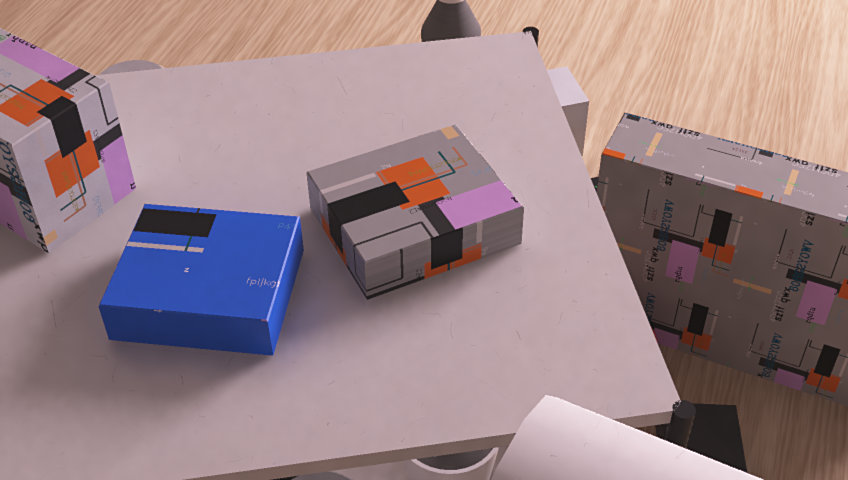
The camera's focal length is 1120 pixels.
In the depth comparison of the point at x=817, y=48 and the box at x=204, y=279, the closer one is the box at x=204, y=279.
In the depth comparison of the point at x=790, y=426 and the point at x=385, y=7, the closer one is the point at x=790, y=426.
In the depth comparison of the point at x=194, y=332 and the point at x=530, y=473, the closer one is the point at x=530, y=473.
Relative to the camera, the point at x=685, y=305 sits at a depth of 36.0 inches.
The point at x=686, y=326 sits 36.6 inches from the camera.
